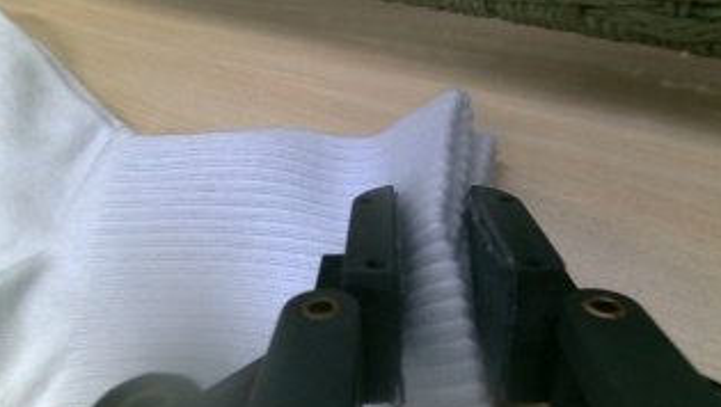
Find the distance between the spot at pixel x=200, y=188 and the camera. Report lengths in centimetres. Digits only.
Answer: 12.1
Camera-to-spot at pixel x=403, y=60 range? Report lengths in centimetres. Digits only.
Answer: 14.6
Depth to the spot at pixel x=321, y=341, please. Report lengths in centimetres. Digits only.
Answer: 6.2
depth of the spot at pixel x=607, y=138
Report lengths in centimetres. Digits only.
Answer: 11.6
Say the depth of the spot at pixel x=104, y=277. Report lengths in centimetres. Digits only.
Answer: 11.7
